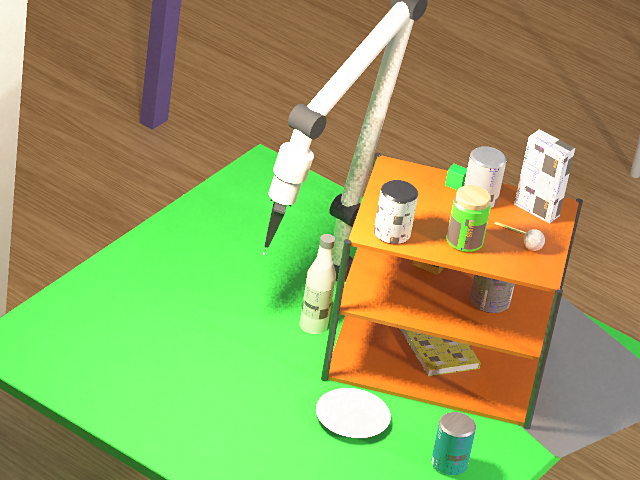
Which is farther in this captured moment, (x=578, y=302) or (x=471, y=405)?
(x=578, y=302)

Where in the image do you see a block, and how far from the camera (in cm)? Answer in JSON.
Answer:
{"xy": [456, 177], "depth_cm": 511.8}

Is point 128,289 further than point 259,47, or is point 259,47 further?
point 259,47

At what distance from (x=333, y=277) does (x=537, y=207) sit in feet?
1.488

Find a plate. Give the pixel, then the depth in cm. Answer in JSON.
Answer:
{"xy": [353, 412], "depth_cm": 507.9}

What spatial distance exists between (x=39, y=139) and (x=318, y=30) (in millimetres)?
1042

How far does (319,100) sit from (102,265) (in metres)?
0.691

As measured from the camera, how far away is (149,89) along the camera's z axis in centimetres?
680.3

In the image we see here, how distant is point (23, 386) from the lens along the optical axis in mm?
5018

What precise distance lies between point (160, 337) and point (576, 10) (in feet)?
9.417

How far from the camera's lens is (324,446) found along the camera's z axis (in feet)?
16.373

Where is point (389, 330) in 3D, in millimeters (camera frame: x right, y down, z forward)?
(147, 192, 5297)

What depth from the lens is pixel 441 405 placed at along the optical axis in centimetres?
513.1

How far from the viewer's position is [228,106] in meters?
7.010

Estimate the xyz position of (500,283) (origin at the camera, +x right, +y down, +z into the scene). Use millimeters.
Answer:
(364, 88, 5052)

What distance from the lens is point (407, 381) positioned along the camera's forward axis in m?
5.169

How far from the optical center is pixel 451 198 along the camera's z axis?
510.8 centimetres

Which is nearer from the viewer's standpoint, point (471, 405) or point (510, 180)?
point (471, 405)

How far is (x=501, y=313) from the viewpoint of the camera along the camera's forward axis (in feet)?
16.759
